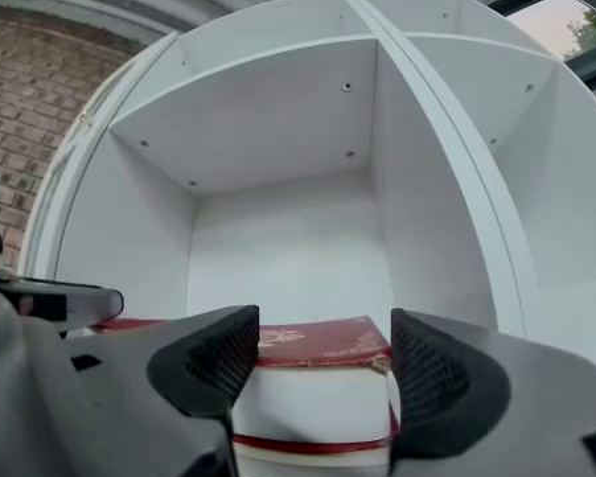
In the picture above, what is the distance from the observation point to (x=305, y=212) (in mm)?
382

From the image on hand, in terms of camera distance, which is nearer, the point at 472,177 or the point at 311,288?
the point at 472,177

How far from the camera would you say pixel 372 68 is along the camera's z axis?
0.569 feet

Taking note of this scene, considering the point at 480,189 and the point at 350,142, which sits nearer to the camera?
the point at 480,189

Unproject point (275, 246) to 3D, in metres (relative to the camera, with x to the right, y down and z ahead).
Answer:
(-0.042, 0.015, 0.381)

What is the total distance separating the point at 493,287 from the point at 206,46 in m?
0.67

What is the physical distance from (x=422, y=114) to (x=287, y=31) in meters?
0.47

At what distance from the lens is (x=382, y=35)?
0.14m

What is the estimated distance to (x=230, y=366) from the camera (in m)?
0.08

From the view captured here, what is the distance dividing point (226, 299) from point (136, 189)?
25.5 cm

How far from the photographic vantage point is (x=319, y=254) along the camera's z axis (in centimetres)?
35.7

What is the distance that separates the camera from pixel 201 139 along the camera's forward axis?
0.28 meters

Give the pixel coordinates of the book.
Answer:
[320,340]

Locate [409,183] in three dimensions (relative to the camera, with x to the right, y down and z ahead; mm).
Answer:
(108, -52, 171)

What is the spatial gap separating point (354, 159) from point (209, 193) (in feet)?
1.08

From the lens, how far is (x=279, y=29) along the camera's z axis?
32.6cm

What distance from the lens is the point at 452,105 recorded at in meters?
0.10

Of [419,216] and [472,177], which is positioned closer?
[472,177]
